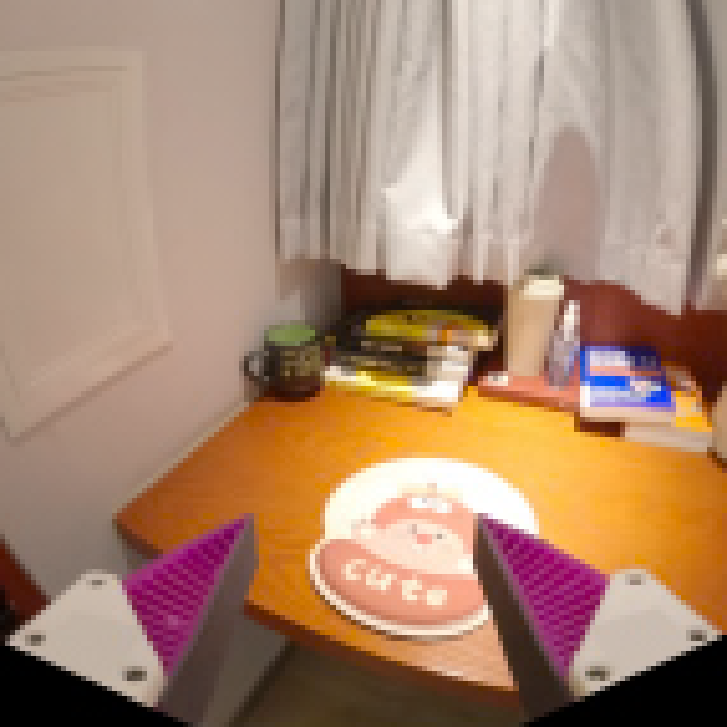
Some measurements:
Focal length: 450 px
Camera distance of pixel (175,648)?
Answer:
The camera's distance to pixel (175,648) comes out to 7.6 centimetres.
Give an estimate of the distance between the wooden desk located at (271,480) and the white cup located at (536,322).
Answer:
The estimated distance from the white cup located at (536,322) to the wooden desk located at (271,480) is 43.5 centimetres.
Please compare the wooden desk located at (271,480) and the dark jar located at (292,358) and say which is nearer to the camera.
Answer:
For the wooden desk located at (271,480) versus the dark jar located at (292,358), closer to the camera is the wooden desk.
What's the length of the vector from pixel (124,282) to the dark jar located at (292,358)?
Answer:
distance from pixel (124,282) to the dark jar located at (292,358) is roughly 28.0 centimetres
Quick one: the white cup located at (536,322) nearer the lens than pixel (429,556)? Reply YES or NO.
Answer:
NO
I want the depth gap: how far behind pixel (597,510) is pixel (444,261)?
Answer:
The front-to-back separation from pixel (597,510) back to pixel (444,261) is 10.8 centimetres.
So how far away from us is pixel (271,221) in this picture?
Answer:
The depth of pixel (271,221) is 64.9 centimetres.
